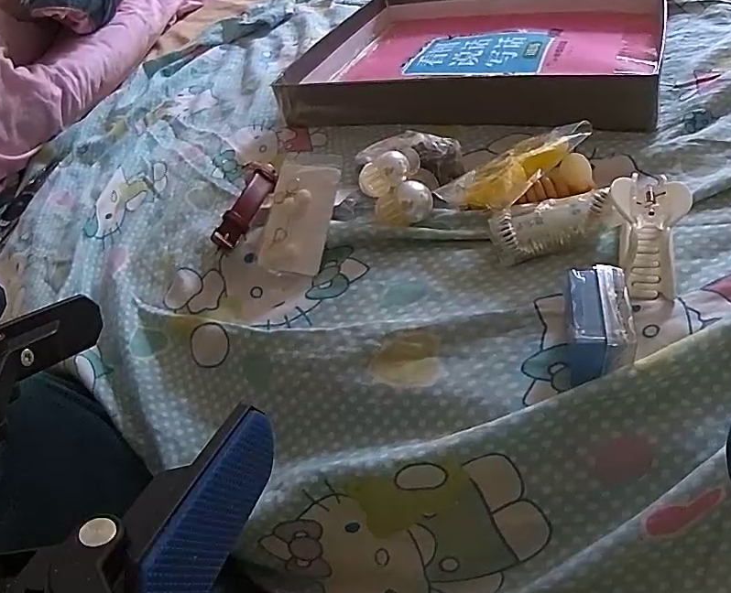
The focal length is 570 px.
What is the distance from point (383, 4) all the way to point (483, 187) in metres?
0.38

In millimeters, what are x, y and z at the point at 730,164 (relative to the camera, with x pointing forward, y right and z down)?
(278, 215, -79)

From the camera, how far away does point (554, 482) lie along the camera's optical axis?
0.20m

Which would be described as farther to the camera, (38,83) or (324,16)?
(324,16)

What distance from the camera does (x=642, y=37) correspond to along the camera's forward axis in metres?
0.41

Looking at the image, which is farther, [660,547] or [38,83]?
[38,83]

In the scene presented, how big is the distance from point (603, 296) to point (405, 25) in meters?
0.46

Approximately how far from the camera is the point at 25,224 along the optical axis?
0.51 meters

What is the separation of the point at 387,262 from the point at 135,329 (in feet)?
0.57

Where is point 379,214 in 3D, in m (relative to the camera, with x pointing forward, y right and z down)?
(0.321, 0.008, -0.047)

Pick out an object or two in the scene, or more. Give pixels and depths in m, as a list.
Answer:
- shallow open box (496, 105): 0.358 m
- small blue box (602, 325): 0.201 m

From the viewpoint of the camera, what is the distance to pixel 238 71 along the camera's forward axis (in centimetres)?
62.3

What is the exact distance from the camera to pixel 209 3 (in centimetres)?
96.0

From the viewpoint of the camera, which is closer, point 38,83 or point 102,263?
point 102,263

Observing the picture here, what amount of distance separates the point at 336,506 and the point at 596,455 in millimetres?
116

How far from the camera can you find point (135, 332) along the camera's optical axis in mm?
346

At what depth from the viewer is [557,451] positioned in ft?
0.68

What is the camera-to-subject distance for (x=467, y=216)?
12.12 inches
